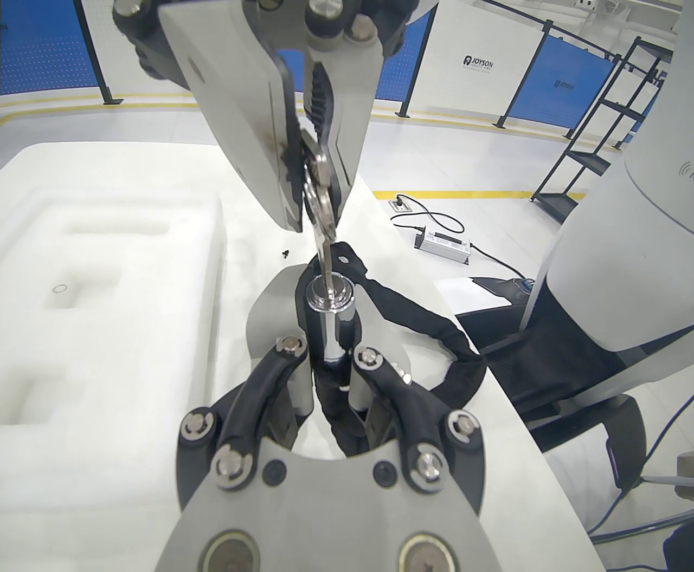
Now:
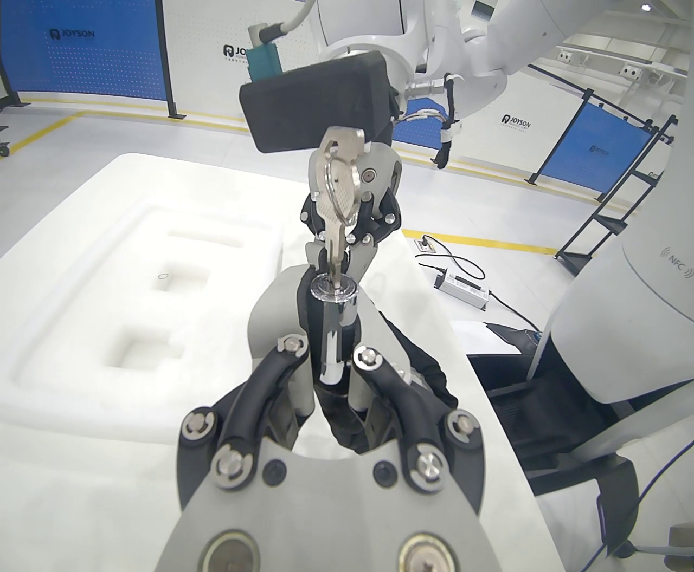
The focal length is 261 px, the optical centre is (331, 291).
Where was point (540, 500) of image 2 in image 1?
[549, 456]
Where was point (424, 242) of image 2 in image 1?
[398, 202]
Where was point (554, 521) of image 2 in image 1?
[566, 474]
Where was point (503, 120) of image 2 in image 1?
[465, 62]
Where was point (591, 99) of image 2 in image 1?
[551, 31]
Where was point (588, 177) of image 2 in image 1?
[554, 114]
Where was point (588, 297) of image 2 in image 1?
[588, 235]
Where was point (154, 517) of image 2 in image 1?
out of view
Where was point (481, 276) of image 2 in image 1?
[460, 229]
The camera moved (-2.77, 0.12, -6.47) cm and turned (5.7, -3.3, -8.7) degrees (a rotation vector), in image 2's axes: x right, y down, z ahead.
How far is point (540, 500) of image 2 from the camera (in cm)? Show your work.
Same point in image 1: (549, 456)
Lens distortion: too large to triangulate
Estimated depth ≈ 43.9 cm
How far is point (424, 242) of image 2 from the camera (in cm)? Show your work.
Same point in image 1: (398, 202)
Lens distortion: small
Without the rotation = (398, 202) rotated by (-5.7, 3.3, 8.7) degrees = (423, 241)
Parallax in x = 423 − 424 = -1 px, too small to triangulate
Estimated depth ≈ 181.7 cm
